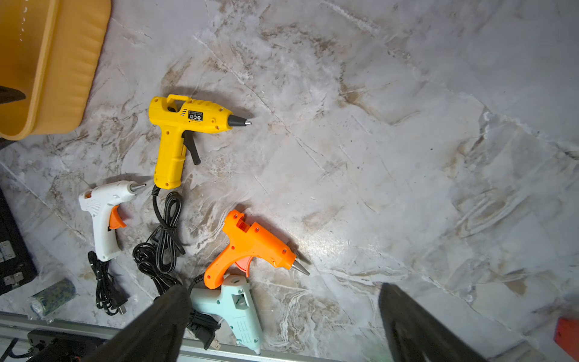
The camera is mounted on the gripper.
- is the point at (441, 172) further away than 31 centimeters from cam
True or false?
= False.
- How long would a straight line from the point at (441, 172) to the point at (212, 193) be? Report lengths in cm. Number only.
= 28.0
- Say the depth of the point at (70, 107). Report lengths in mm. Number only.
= 282
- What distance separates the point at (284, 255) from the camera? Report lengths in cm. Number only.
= 25.4
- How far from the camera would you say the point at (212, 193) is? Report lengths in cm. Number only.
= 28.6
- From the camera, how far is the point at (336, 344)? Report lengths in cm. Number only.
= 28.1
